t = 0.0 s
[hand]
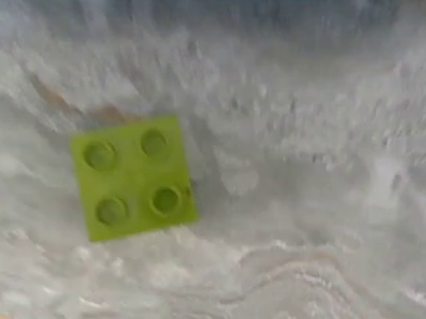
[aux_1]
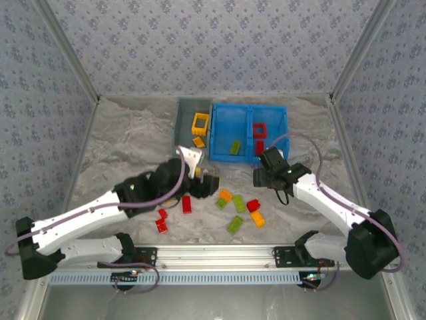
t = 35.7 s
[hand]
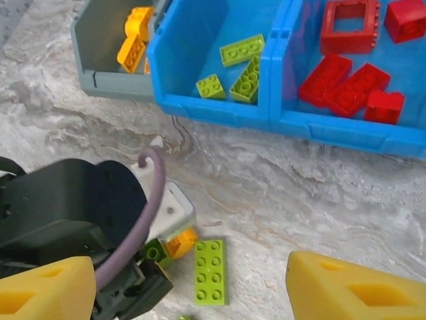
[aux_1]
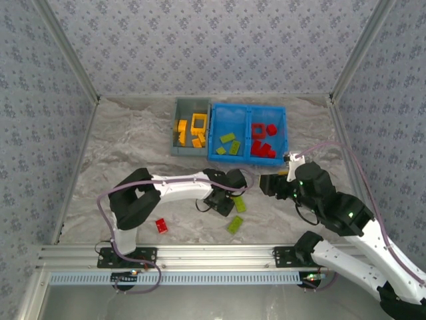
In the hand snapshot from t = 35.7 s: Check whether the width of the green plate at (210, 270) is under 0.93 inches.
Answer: No
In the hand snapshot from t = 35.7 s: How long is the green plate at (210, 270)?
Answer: It's about 2.5 inches long.
